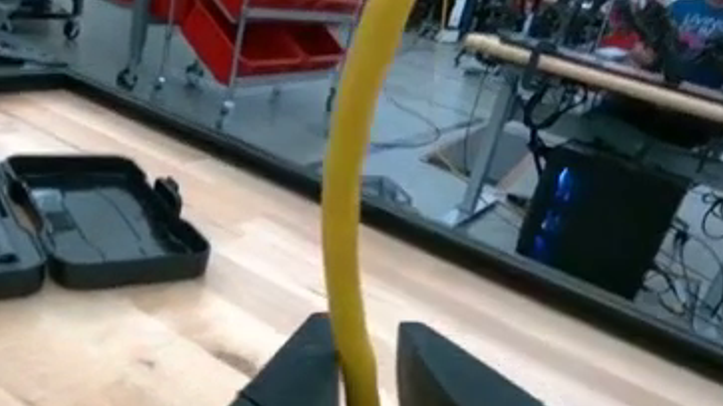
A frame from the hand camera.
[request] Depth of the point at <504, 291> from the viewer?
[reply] 0.47 m
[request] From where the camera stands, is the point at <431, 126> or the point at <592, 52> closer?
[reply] the point at <592, 52>
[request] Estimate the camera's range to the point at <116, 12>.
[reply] 4.29 m
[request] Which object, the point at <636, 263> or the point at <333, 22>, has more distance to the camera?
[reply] the point at <333, 22>
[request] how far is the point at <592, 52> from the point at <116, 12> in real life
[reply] 3.12 m
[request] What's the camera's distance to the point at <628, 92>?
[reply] 2.27 m
